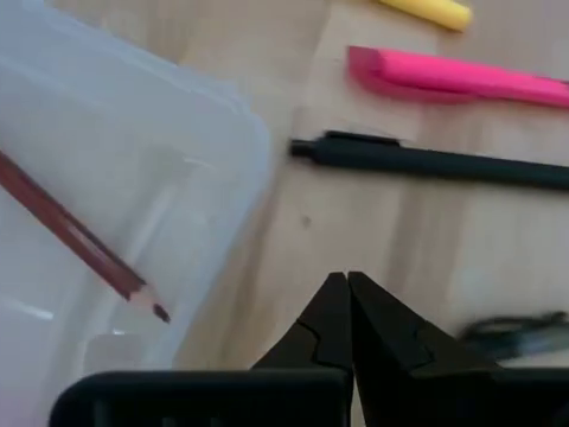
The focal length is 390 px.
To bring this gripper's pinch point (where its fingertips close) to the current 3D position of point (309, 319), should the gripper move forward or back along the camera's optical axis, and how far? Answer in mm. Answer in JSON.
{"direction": "back", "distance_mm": 33}

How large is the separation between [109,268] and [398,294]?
90 mm

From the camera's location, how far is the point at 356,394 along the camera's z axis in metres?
0.115

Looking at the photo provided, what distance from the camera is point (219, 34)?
5.41 inches

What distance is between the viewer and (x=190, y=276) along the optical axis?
120 mm

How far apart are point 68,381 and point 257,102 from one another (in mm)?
103

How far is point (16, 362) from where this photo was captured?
112 millimetres

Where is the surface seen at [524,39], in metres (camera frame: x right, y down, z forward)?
(0.096, -0.069, 0.147)

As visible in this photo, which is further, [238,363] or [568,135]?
[568,135]

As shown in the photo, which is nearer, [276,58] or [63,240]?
[63,240]

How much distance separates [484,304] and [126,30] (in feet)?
0.505

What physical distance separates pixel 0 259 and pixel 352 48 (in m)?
0.134

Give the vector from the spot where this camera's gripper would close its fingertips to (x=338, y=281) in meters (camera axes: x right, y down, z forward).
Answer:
(-0.003, -0.003, -0.010)

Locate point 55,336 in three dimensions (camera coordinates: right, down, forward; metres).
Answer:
(-0.066, 0.036, 0.114)

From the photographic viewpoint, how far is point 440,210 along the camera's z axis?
130mm

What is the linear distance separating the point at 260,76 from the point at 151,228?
6.4 cm

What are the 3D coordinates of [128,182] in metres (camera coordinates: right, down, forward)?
(-0.049, -0.010, 0.124)

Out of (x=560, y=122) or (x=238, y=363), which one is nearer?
(x=238, y=363)

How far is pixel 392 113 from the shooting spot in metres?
0.136

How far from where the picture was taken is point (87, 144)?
0.411 feet

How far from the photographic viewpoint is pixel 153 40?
0.135 metres

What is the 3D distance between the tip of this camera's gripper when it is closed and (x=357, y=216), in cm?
2.8

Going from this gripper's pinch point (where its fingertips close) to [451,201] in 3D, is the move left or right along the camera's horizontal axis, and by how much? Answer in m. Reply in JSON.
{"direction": "right", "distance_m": 0.042}

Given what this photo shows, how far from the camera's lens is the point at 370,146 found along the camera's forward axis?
0.129 metres

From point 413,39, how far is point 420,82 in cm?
2.1
